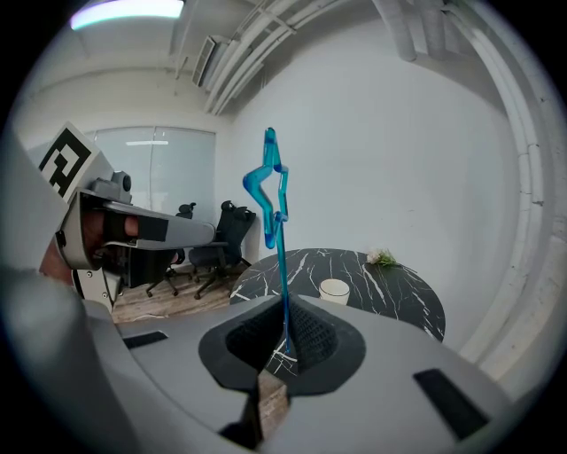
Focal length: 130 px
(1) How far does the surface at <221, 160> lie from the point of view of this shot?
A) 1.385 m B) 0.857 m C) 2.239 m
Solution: C) 2.239 m
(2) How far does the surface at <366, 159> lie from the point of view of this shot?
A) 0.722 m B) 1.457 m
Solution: A) 0.722 m
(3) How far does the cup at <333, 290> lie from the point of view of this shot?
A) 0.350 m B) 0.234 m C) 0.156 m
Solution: A) 0.350 m
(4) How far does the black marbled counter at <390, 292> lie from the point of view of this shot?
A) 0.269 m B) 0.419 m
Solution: B) 0.419 m
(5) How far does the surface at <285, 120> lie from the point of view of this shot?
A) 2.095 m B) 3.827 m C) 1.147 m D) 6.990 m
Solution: C) 1.147 m
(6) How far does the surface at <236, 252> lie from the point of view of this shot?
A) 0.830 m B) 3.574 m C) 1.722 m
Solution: C) 1.722 m
